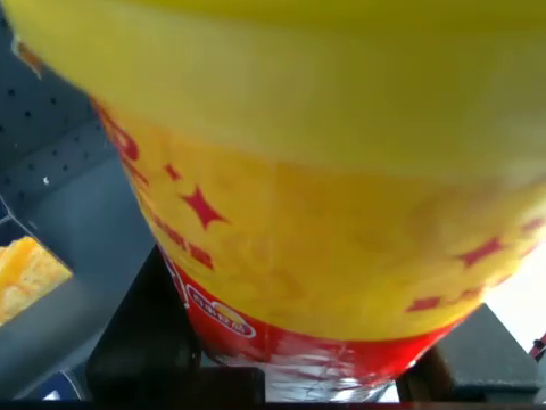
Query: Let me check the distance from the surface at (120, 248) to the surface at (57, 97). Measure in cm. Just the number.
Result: 14.8
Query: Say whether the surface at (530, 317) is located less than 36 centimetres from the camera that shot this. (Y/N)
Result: N
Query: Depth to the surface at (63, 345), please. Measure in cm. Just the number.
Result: 29.9
